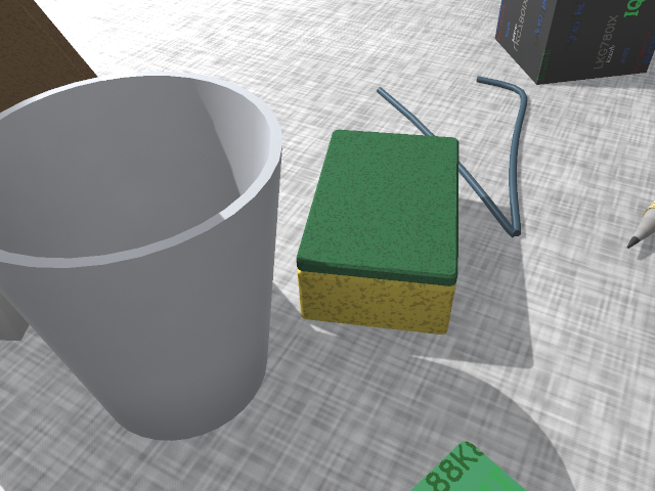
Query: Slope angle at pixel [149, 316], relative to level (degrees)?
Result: 82°.
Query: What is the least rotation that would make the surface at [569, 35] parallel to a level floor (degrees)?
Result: 90°.
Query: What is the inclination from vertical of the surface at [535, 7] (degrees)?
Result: 0°.
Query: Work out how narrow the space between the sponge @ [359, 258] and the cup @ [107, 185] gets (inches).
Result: 0.5 inches.
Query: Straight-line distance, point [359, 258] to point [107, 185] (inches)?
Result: 3.6 inches.
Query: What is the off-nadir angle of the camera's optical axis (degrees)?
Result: 47°.
